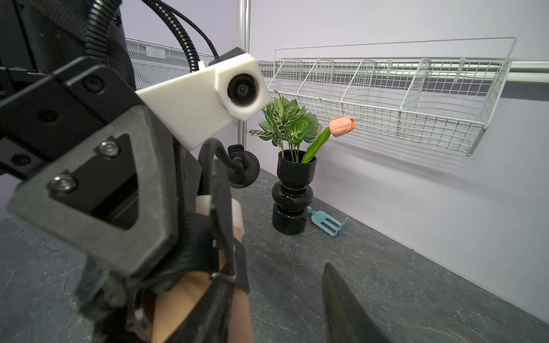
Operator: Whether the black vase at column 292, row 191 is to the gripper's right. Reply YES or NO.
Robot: YES
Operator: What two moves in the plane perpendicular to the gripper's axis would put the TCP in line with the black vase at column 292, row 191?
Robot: right 3.7 centimetres, then down 16.4 centimetres
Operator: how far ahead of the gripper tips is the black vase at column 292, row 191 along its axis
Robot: 32.4 centimetres
